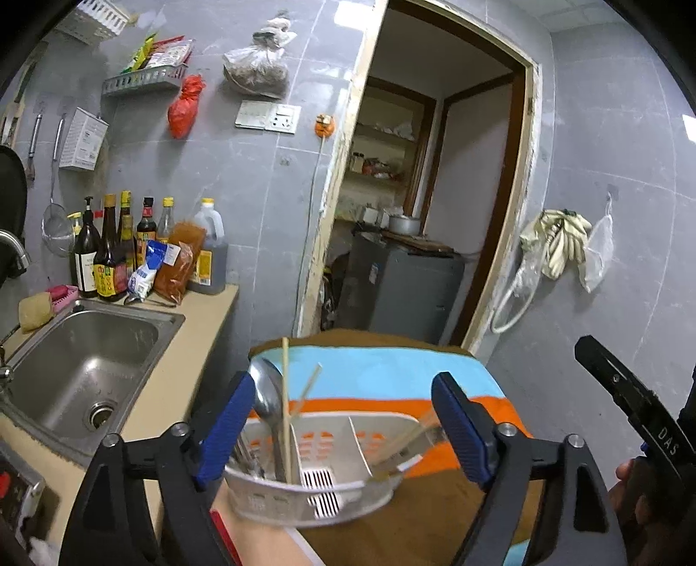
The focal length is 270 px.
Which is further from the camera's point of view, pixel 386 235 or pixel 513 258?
pixel 386 235

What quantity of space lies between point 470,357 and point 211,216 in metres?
0.775

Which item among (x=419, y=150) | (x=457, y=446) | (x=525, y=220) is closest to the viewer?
(x=457, y=446)

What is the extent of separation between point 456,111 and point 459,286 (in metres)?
1.306

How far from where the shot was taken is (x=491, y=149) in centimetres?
114.3

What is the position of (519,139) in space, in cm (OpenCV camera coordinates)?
(72.2, -67.4, 76.8)

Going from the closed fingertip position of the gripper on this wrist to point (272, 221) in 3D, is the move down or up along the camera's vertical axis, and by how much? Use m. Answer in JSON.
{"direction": "up", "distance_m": 0.266}

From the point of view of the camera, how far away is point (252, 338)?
845 millimetres

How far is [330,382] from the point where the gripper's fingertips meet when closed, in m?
0.327

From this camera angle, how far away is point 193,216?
653mm

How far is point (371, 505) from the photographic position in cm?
22.8

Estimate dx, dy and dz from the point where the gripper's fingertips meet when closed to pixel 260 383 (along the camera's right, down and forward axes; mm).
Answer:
(-72, 35, 89)

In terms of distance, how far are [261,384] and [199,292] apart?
1.799ft

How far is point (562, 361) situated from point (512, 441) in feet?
3.205

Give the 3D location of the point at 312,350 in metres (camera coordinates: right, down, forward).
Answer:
(-0.061, 0.091, 0.520)

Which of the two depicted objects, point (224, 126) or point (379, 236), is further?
point (379, 236)

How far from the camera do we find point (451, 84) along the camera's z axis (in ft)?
4.428

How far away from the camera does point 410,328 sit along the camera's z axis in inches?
55.58

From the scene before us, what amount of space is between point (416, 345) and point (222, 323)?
452mm

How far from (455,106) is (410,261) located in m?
1.372

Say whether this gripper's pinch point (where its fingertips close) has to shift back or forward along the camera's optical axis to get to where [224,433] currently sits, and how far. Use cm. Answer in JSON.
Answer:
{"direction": "back", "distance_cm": 5.2}

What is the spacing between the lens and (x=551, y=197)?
777mm

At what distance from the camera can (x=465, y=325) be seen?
110.5 cm

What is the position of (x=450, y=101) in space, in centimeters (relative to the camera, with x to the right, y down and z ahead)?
(80.8, -153.8, 149.0)

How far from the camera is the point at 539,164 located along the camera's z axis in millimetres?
757

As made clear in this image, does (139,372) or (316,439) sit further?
(139,372)

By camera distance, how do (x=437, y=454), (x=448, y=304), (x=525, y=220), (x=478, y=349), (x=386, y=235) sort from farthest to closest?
1. (x=386, y=235)
2. (x=448, y=304)
3. (x=478, y=349)
4. (x=525, y=220)
5. (x=437, y=454)
